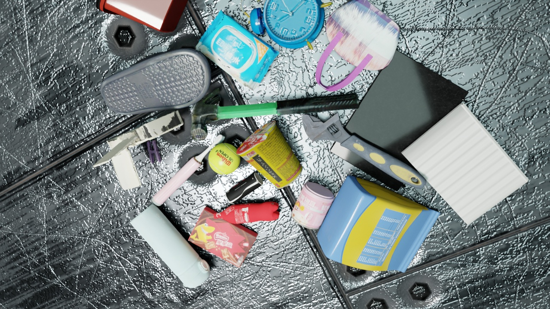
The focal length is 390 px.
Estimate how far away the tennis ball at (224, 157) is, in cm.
81.3
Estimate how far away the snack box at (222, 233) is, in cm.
88.1
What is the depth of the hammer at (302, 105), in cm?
76.1
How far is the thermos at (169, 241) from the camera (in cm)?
88.1
